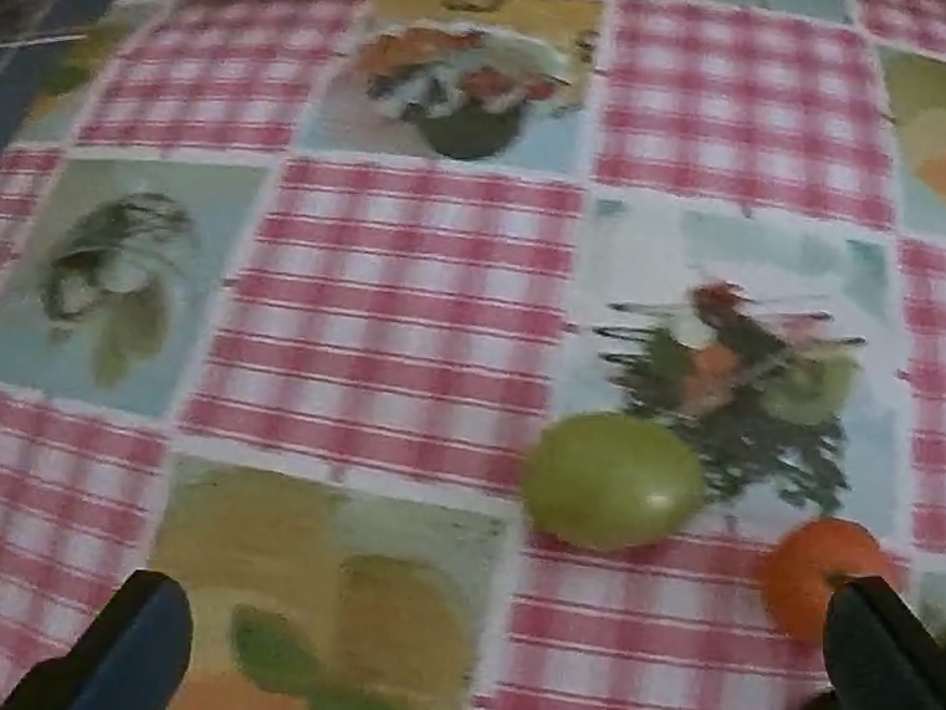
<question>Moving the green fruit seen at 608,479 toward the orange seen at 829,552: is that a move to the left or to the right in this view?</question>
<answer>Right</answer>
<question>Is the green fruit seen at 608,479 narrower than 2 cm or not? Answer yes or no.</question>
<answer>No</answer>
